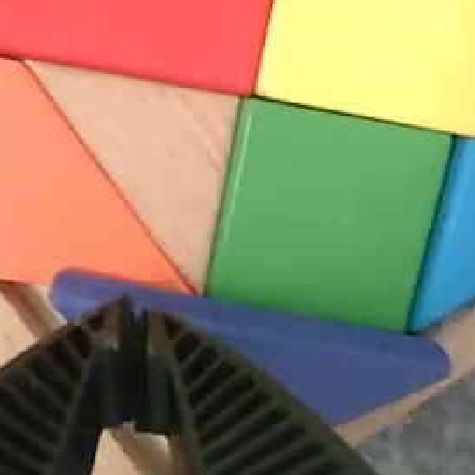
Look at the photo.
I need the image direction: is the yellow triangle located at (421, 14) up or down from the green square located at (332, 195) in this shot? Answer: up
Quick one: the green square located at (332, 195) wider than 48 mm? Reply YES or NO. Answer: NO
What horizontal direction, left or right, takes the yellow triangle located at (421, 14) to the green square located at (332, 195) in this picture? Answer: left
